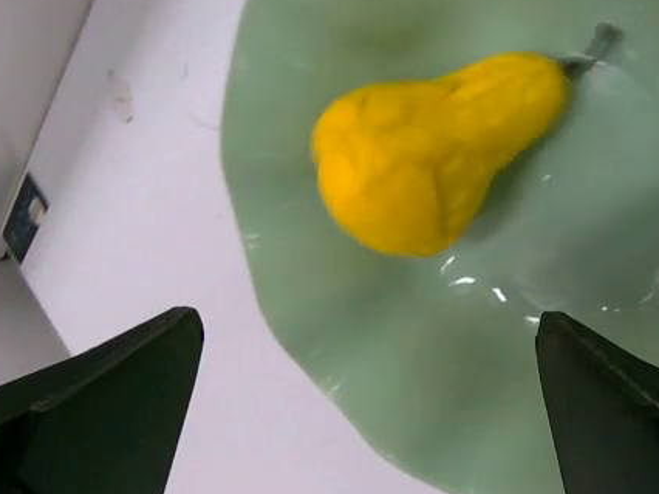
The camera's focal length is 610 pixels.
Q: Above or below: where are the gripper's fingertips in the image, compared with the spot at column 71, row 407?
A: The gripper's fingertips appear above the spot at column 71, row 407 in the image.
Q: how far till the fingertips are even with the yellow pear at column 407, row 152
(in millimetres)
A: Looks like 59 millimetres.
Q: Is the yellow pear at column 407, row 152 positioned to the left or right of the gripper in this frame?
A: Right.
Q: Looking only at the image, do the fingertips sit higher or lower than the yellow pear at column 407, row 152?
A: The fingertips are lower in the image.
